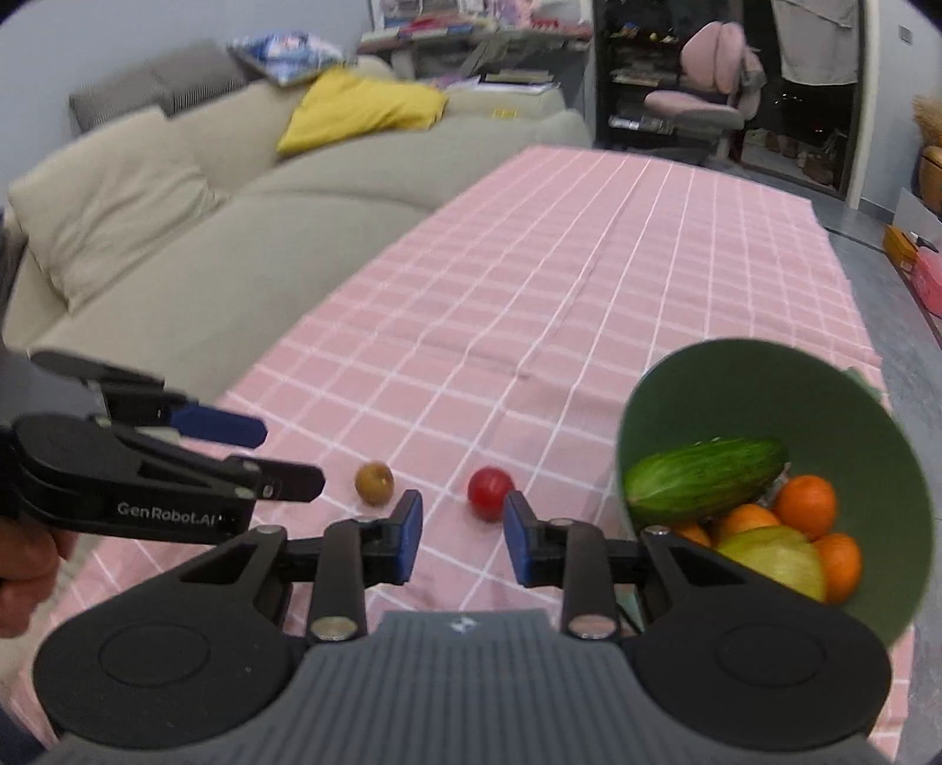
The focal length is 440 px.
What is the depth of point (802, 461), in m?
0.230
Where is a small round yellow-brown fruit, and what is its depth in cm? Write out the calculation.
Pixel: (374, 476)
Edges: (374, 462), (374, 506)
Span in the image = 506 - 462 = 44 px
Actual span ≈ 2.8 cm
Depth = focal length × actual span / span in the image = 440 × 2.8 / 44 = 28.0 cm
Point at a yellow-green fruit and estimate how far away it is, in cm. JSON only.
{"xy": [780, 554], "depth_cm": 13.4}
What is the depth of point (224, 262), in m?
0.567
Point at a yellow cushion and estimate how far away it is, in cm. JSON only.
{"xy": [345, 105], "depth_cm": 102.4}
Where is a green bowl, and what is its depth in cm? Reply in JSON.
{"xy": [727, 389], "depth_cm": 23.9}
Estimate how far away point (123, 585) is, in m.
0.230
